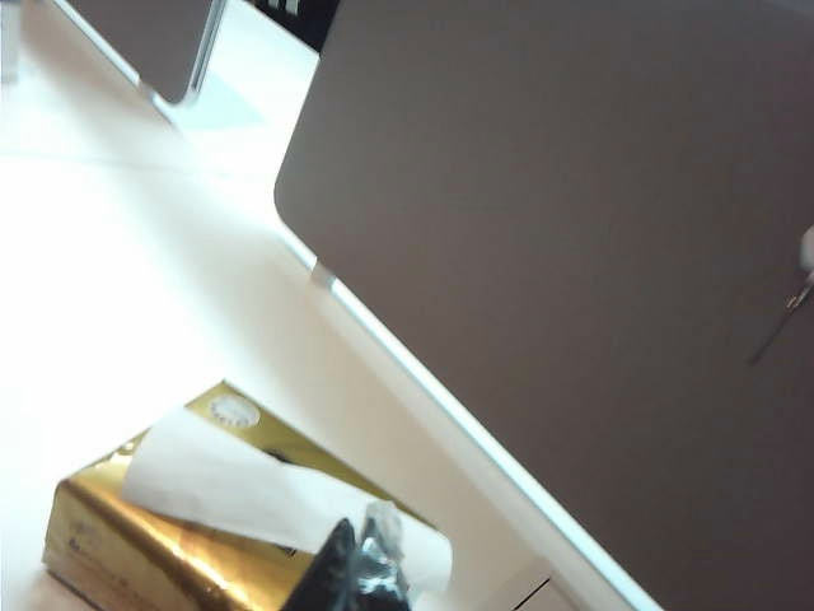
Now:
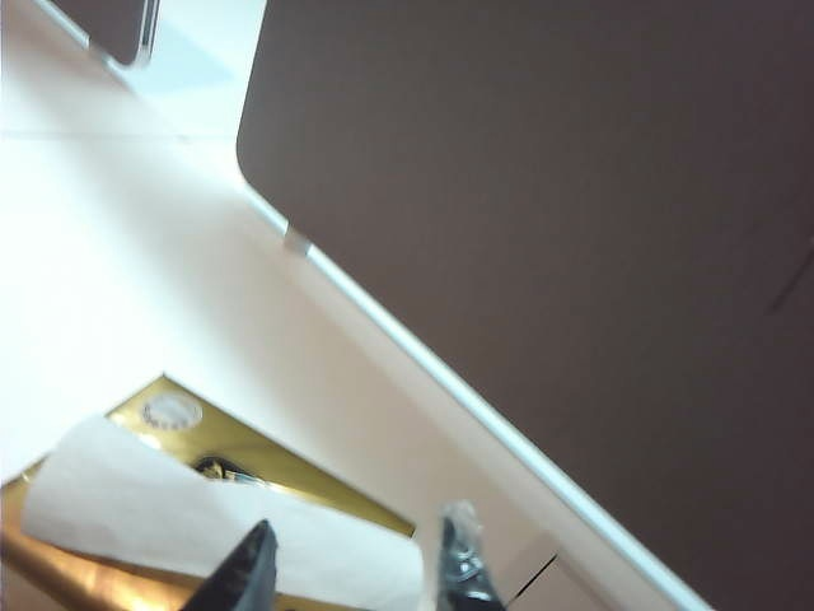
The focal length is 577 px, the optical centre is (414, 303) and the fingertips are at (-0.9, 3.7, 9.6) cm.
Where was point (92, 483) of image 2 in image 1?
[185, 459]
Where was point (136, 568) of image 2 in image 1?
[216, 532]
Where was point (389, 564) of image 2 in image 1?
[425, 549]
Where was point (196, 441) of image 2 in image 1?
[256, 437]
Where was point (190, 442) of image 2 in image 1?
[251, 437]
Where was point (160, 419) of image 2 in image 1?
[226, 416]
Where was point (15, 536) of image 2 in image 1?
[113, 502]
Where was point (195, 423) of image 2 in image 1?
[254, 422]
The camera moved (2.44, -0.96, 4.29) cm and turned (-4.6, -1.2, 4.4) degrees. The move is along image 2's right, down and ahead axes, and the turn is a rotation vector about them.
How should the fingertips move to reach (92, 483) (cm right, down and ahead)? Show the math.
Match in image 1: (185, 459)
Lens distortion: small
With the camera's turn undone = (185, 459) rotated by (4.6, 1.2, -4.4) degrees = (214, 425)
Shift in x = 214 - 92 = 122 px
Pixels from centre = 214 - 414 = -200 px
Depth = (focal length * move right - pixels from centre * move ahead) / shift = (577 * 2.44 - (-200) * 4.29) / 122 = (1407.88 - (-858)) / 122 = 2265.88 / 122 = 18.6 cm
Right of the camera = (x - centre x) * depth / focal length = (92 - 414) * 18.6 / 577 = -10.4 cm
Down from the camera = (y - centre y) * depth / focal length = (483 - 303) * 18.6 / 577 = 5.8 cm
Offset = (right, down, depth) - fingertips = (-10.4, 5.8, 18.6) - (-0.9, 3.7, 9.6) = (-9.5, 2.1, 9.0) cm
Would closing now pinch that exact spot? no
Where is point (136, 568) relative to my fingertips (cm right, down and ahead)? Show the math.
Match in image 1: (216, 532)
Lens distortion: small
With the camera's turn undone = (216, 532) rotated by (4.6, 1.2, -4.4) degrees = (251, 492)
Shift in x = 251 - 136 = 115 px
Pixels from centre = 251 - 414 = -163 px
Depth = (focal length * move right - pixels from centre * move ahead) / shift = (577 * 2.44 - (-163) * 4.29) / 115 = (1407.88 - (-699.27)) / 115 = 2107.15 / 115 = 18.3 cm
Right of the camera ≈ -8.7 cm
Down from the camera ≈ 8.3 cm
Offset = (right, down, depth) - fingertips = (-8.7, 8.3, 18.3) - (-0.9, 3.7, 9.6) = (-7.8, 4.6, 8.7) cm
Would closing now pinch that exact spot? no
